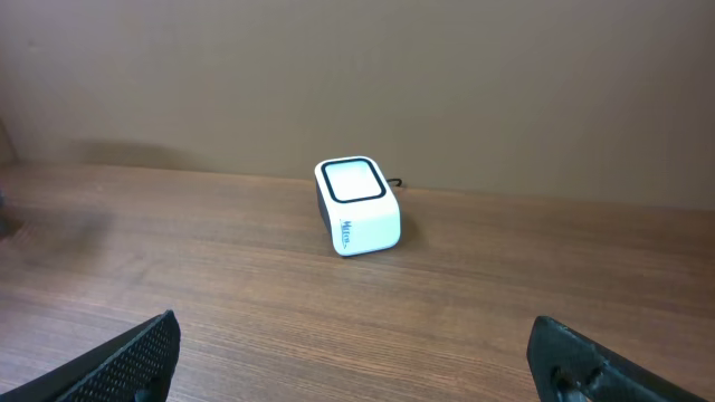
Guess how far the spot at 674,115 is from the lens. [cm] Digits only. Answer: 49.4
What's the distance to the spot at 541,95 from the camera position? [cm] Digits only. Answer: 52.5
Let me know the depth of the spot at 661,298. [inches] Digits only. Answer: 14.6
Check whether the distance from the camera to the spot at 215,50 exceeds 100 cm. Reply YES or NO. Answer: NO
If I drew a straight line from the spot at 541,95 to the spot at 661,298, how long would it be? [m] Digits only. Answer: 0.302
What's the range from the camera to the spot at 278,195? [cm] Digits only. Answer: 62.5
